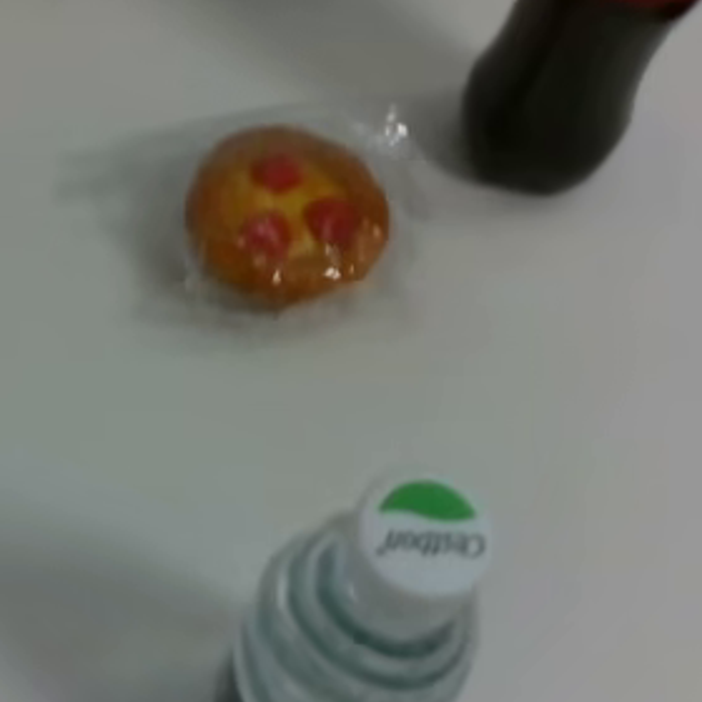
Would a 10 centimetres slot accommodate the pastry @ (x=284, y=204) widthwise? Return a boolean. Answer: True
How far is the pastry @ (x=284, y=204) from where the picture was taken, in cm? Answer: 50.2
